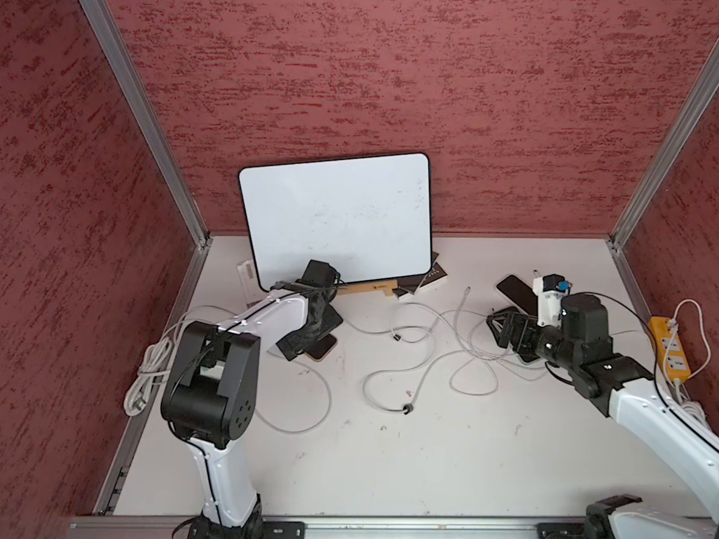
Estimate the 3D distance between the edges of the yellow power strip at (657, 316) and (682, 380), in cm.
15.8
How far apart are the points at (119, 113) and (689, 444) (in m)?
1.116
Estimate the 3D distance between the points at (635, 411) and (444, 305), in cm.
57.4
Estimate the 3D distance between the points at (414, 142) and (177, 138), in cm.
56.1
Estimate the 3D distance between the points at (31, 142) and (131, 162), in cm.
27.0
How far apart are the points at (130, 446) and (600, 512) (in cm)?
88.2
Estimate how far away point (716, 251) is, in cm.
91.0
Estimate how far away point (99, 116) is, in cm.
83.9
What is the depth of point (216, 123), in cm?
101.0
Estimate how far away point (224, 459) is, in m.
0.548
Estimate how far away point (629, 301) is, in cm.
110.7
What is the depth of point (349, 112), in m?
0.980
